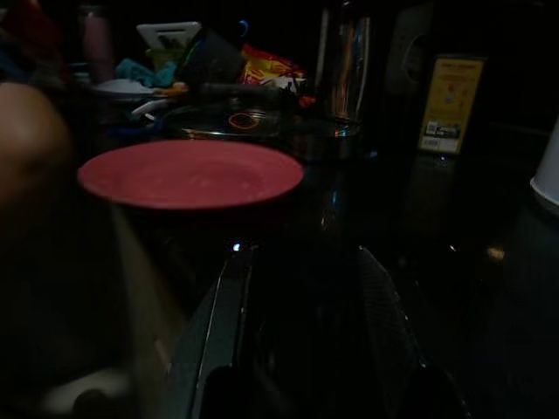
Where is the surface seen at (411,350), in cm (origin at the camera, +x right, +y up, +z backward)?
(2.6, -2.9, -7.0)

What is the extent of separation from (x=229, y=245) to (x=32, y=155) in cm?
39.6

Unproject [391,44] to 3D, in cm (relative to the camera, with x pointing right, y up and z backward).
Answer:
(15.2, 21.7, -48.0)

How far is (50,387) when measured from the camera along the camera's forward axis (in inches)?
33.66

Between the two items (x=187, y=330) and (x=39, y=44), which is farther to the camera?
(x=39, y=44)

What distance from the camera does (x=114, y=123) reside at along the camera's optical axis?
58.2 cm

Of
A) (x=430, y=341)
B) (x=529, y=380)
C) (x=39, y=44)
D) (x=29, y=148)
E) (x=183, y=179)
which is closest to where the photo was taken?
(x=430, y=341)

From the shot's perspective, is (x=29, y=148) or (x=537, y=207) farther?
(x=29, y=148)

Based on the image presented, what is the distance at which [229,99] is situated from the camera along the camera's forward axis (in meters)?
0.651

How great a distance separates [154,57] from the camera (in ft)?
3.556

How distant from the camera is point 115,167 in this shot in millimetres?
355

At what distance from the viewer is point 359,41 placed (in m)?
0.479

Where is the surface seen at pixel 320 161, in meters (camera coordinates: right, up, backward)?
(0.055, 0.056, -0.472)

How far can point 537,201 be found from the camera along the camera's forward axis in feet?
1.250

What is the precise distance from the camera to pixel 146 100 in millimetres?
817

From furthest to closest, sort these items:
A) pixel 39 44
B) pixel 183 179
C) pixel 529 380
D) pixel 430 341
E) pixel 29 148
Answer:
pixel 39 44 → pixel 29 148 → pixel 183 179 → pixel 529 380 → pixel 430 341

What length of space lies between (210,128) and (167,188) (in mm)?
244

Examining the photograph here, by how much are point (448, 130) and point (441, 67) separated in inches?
3.66

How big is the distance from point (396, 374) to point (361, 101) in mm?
482

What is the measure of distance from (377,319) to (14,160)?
562 mm

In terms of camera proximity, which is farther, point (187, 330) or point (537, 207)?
point (537, 207)

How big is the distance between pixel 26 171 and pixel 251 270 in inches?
20.70

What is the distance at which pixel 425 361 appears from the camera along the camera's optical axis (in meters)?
0.067
